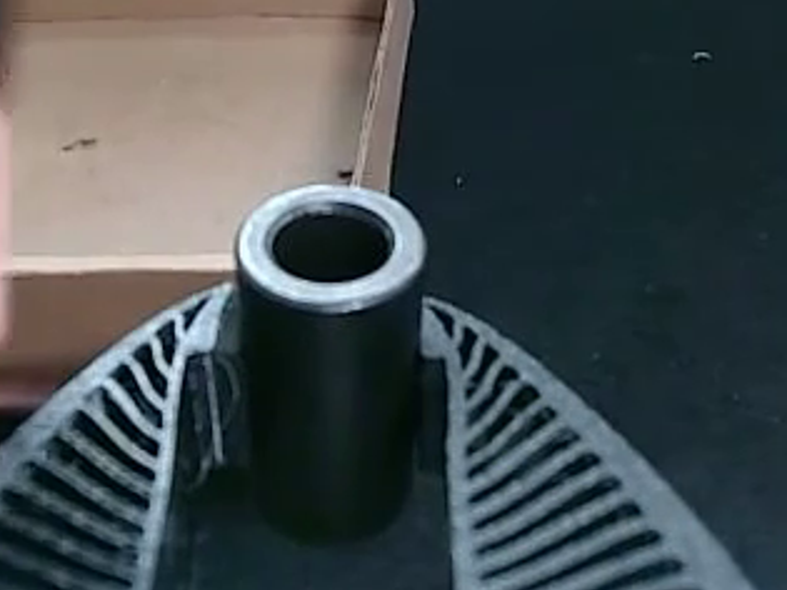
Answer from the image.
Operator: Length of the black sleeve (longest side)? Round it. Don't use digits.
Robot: four centimetres
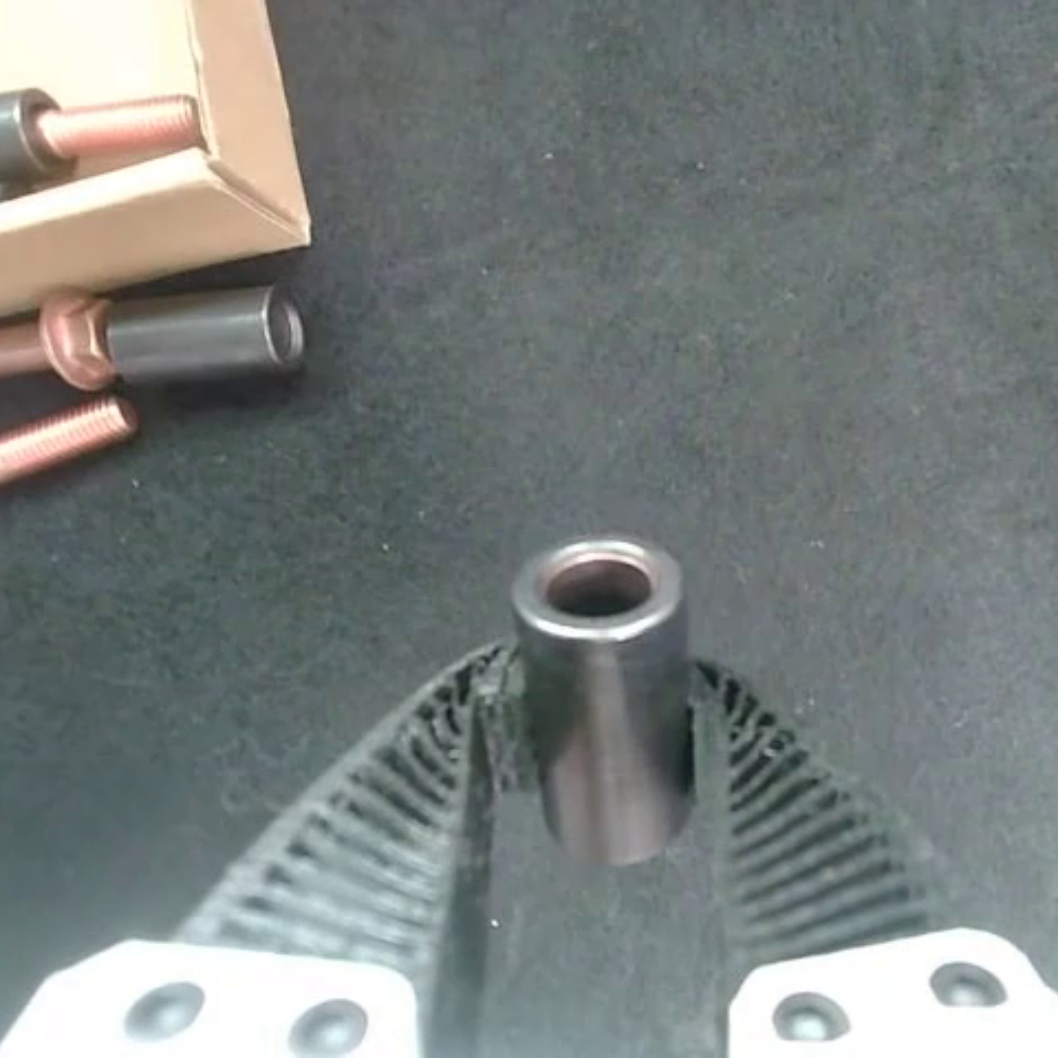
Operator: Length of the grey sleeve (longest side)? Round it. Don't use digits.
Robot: four centimetres
